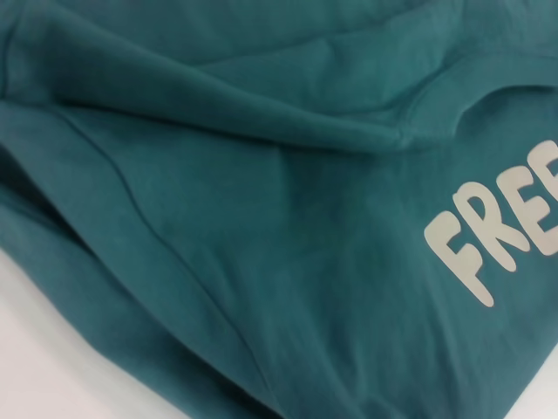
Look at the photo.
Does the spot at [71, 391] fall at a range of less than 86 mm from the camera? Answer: no
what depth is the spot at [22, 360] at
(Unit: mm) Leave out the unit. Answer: 175
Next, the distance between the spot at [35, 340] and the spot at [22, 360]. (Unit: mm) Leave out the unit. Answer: 7
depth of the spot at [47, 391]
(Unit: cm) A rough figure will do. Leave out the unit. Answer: 17
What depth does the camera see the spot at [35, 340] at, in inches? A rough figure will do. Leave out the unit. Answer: 7
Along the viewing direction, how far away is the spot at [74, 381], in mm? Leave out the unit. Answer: 179
